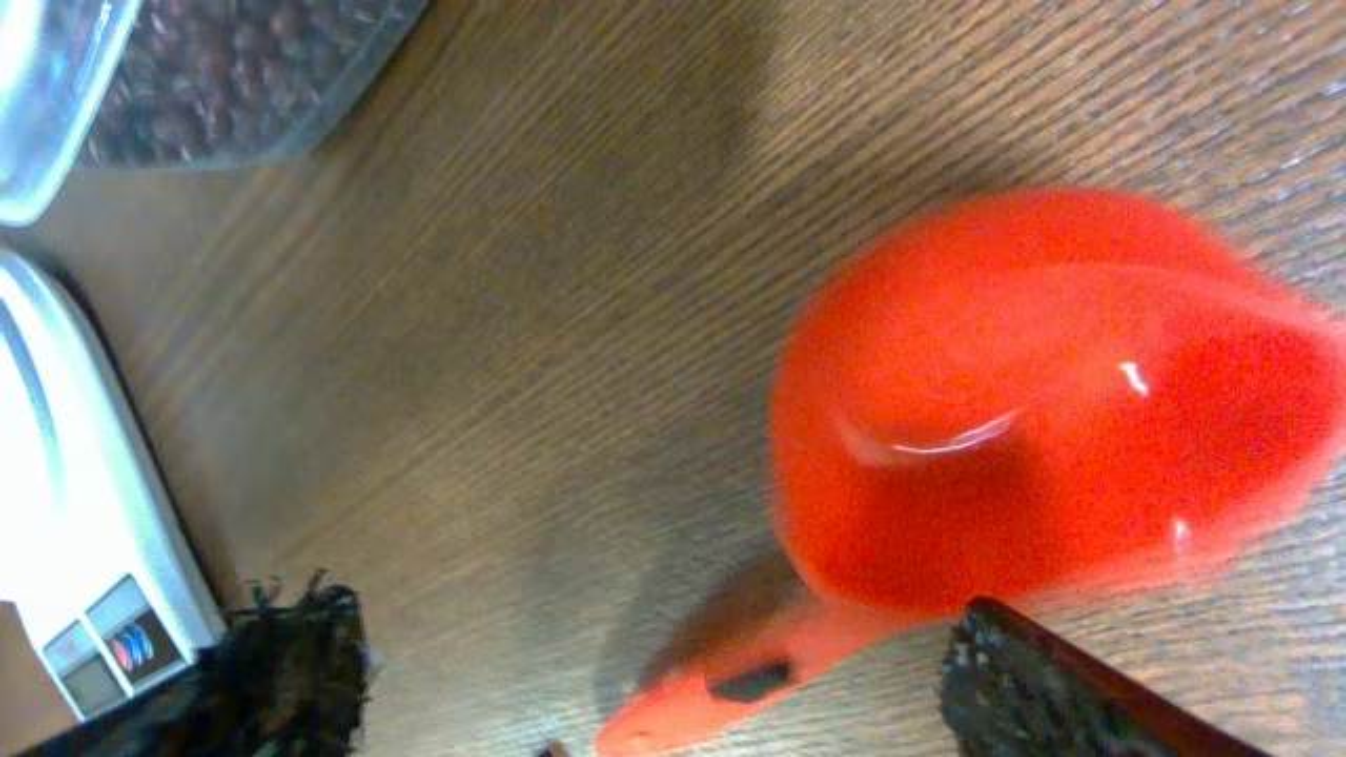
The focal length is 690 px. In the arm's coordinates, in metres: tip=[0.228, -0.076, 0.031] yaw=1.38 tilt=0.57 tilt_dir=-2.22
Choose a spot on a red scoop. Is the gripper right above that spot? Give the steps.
Red scoop: pixel (1058, 400)
Spot straight below the gripper: (784, 518)
Offset right in the picture: about 0.044 m
Offset up in the picture: about 0.029 m
Picture right, in the arm's axes = (cos(yaw), sin(yaw)) = (cos(1.38), sin(1.38)) = (0.190, 0.982)
Picture up, in the arm's axes = (-sin(yaw), cos(yaw)) = (-0.982, 0.190)
Move = offset right * picture right + offset up * picture up = 0.044 * (0.190, 0.982) + 0.029 * (-0.982, 0.190) = (-0.020, 0.049) m
New position = tip + move = (0.228, -0.076) + (-0.020, 0.049) = (0.208, -0.027) m
Distance to move = sqrt((-0.020)^2 + 0.049^2) = 0.053 m
Lined up (within 0.02 m)? 0.053 >= 0.02, so no
